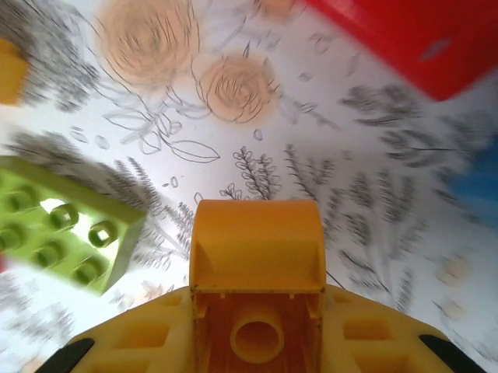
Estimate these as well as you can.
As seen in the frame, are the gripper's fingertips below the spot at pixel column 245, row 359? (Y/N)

N.

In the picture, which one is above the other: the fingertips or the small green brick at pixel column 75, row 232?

The small green brick at pixel column 75, row 232.

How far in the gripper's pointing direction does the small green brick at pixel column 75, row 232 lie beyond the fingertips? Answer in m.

About 0.026 metres.

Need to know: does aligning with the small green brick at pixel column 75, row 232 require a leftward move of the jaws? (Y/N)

Y

